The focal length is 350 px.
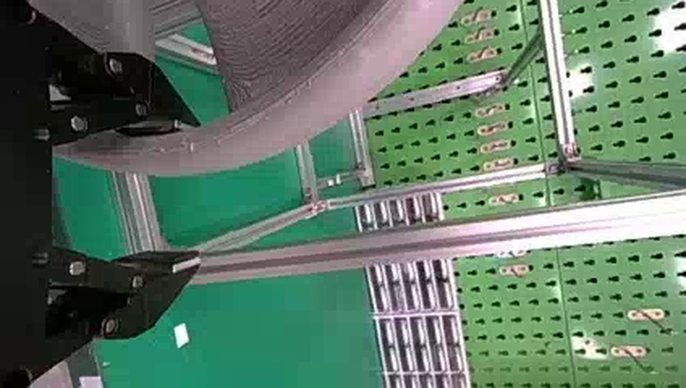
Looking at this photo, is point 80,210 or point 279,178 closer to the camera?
point 80,210

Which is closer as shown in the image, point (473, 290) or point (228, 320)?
point (228, 320)

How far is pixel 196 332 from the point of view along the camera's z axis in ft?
1.110

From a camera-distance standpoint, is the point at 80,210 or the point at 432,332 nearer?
the point at 80,210

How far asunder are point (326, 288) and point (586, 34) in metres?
0.891

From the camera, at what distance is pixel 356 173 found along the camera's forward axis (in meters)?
0.980

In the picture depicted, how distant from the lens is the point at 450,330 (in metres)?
0.892

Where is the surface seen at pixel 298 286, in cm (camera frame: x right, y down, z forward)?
(-7.4, 14.5, 56.3)

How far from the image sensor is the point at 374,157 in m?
1.055

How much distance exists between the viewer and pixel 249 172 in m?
0.480

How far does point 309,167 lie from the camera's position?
641 mm

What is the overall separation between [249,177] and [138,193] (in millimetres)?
205

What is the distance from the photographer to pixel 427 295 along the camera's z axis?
0.898 m

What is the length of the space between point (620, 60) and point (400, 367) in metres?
0.963

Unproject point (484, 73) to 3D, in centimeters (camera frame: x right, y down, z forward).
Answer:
(38.0, -33.6, 94.4)

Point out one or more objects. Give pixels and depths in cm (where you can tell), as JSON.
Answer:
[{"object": "wheel", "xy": [283, 49]}, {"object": "metal rack", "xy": [416, 322], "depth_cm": 91.1}]

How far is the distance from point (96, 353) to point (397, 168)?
0.883 m

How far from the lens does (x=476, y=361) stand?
1.044 meters
